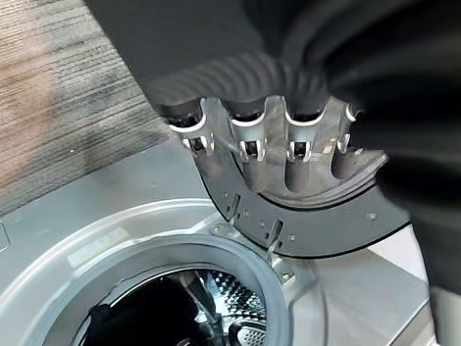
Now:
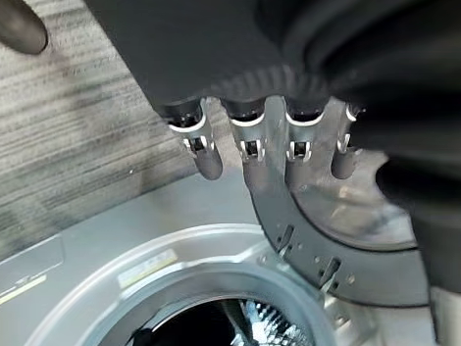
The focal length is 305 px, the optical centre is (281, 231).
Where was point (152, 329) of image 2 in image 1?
[110, 305]
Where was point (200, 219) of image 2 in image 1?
[150, 195]
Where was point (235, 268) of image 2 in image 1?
[188, 239]
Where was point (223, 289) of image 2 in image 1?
[178, 261]
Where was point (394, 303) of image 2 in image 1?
[330, 254]
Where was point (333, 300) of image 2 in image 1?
[280, 260]
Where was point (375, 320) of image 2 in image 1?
[315, 271]
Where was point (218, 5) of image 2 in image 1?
on the gripper
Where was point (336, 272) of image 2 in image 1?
[280, 233]
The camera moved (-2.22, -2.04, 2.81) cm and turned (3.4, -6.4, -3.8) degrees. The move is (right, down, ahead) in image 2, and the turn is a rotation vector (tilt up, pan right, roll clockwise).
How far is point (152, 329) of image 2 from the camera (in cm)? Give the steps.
Same point in image 1: (110, 305)
Lens distortion: small
Without the rotation = (110, 305) rotated by (-3.4, 6.4, 3.8) degrees = (145, 310)
Parallax in y = 310 - 329 = -19 px
Pixels from centre = 310 - 231 = 79 px
Depth = (focal length · move down - pixels from centre · move ahead) / parallax = (305 · (-2.04) - 79 · 2.81) / (-19) = (-622.2 - 221.99) / (-19) = -844.19 / (-19) = 44.4 cm
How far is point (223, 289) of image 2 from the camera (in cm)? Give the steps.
Same point in image 1: (178, 261)
Lens distortion: small
Without the rotation = (178, 261) rotated by (-3.4, 6.4, 3.8) degrees = (212, 273)
Parallax in y = 273 - 289 = -16 px
Pixels from centre = 273 - 231 = 42 px
Depth = (focal length · move down - pixels from centre · move ahead) / parallax = (305 · (-2.04) - 42 · 2.81) / (-16) = (-622.2 - 118.02) / (-16) = -740.22 / (-16) = 46.3 cm
